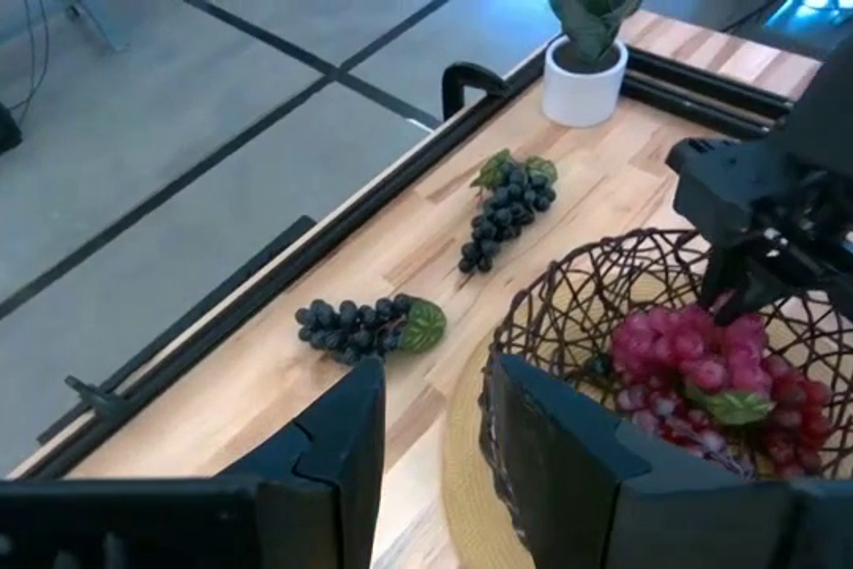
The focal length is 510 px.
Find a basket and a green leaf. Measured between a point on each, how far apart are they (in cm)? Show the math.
Basket: at (632, 271), depth ≈ 44.2 cm
Green leaf: at (422, 332), depth ≈ 48.4 cm
Offset across the image ≈ 18.8 cm
Depth offset = 48.4 − 44.2 = 4.2 cm
Total distance = √(offset across the image² + depth offset²) = √(18.8² + 4.2²) = 19.3 cm
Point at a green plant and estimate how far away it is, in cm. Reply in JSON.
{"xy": [586, 32], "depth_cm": 56.1}
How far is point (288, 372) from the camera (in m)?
0.519
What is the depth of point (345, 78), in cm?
227.2
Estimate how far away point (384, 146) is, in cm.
197.3
